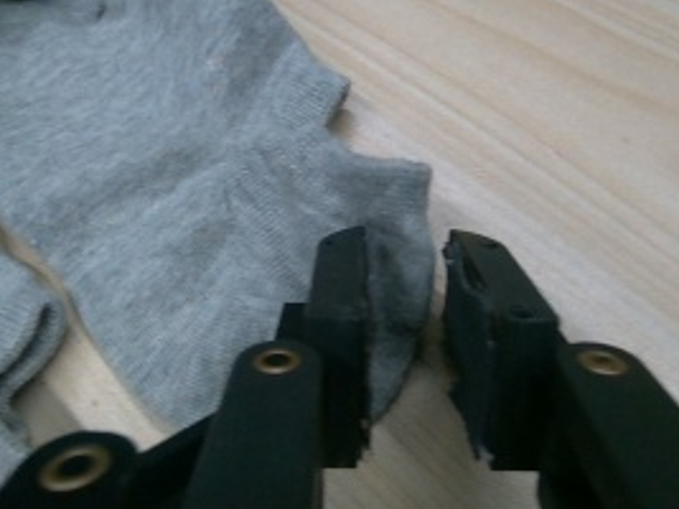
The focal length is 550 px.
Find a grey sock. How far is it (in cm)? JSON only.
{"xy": [138, 97], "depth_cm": 13.2}
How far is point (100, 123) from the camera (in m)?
0.128
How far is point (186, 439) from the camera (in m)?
0.064
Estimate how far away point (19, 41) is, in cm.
15.1
